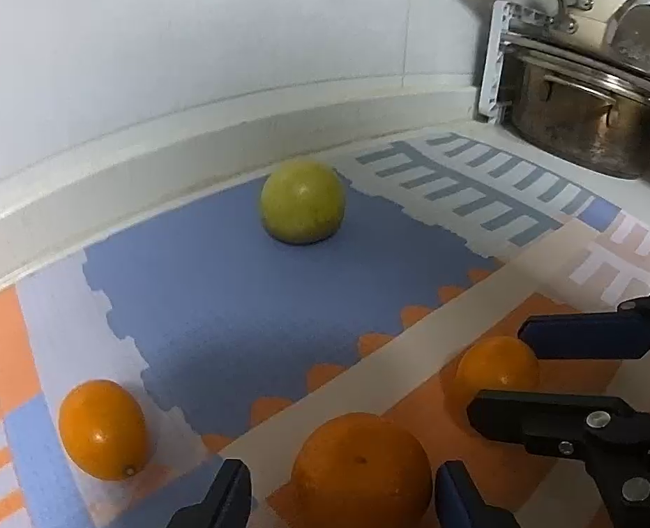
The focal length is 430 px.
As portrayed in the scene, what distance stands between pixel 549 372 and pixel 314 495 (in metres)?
0.125

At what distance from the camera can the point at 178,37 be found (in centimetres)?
26.5

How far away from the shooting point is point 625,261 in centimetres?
25.0

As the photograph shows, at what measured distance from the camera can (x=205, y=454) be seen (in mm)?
136

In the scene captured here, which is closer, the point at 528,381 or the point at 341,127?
the point at 528,381

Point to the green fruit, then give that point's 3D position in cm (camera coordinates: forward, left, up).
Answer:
(304, 211), at (22.9, 1.1, 2.8)

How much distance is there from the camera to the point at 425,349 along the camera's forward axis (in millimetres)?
178

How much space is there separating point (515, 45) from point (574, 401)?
0.467m

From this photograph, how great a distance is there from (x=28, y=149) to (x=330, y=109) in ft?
0.808

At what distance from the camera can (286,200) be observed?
0.749 feet

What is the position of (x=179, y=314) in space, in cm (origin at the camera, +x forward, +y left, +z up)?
(19.8, 7.0, -2.2)

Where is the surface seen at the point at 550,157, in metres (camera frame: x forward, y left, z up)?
(0.422, -0.244, 0.130)

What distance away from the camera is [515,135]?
0.477m

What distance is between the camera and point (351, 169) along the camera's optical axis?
0.337 meters

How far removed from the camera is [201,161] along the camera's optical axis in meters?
0.310

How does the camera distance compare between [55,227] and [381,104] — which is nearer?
[55,227]

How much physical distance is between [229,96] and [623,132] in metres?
0.397
